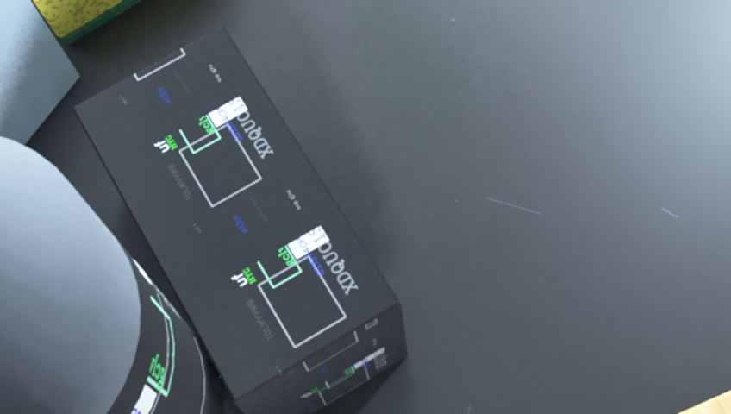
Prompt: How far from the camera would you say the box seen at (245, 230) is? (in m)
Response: 0.364 meters

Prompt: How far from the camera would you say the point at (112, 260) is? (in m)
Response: 0.255 meters

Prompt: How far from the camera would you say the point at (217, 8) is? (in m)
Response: 0.480 meters

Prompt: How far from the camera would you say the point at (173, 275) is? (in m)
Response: 0.360 meters

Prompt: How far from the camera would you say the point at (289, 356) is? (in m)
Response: 0.348 meters

